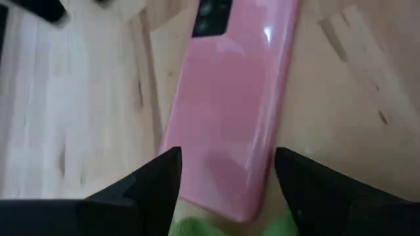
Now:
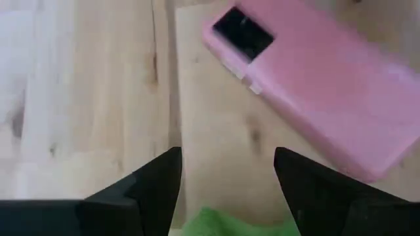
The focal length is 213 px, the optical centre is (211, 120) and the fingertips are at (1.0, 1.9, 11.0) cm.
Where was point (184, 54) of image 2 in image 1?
[160, 70]
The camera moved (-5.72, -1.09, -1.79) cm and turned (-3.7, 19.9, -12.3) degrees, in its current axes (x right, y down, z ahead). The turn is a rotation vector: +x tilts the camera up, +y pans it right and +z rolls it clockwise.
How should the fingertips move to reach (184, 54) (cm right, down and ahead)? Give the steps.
Same point in image 1: (160, 70)
Lens distortion: small
Corrected for the turn = (160, 70) rotated by (3.7, -19.9, 12.3) degrees = (86, 26)
Parallax in x = 86 - 184 = -98 px
Pixels from centre = 86 - 211 = -125 px
Depth = (focal length * move right - pixels from centre * move ahead) / parallax = (213 * (-5.72) - (-125) * (-1.79)) / (-98) = (-1218.36 - 223.75) / (-98) = -1442.11 / (-98) = 14.7 cm
Right of the camera = (x - centre x) * depth / focal length = (184 - 211) * 14.7 / 213 = -1.9 cm
Down from the camera = (y - centre y) * depth / focal length = (54 - 120) * 14.7 / 213 = -4.6 cm
Offset = (right, down, depth) - fingertips = (-1.9, -4.6, 14.7) - (1.0, 1.9, 11.0) = (-2.9, -6.5, 3.7) cm
Would the fingertips close on that exact spot? no
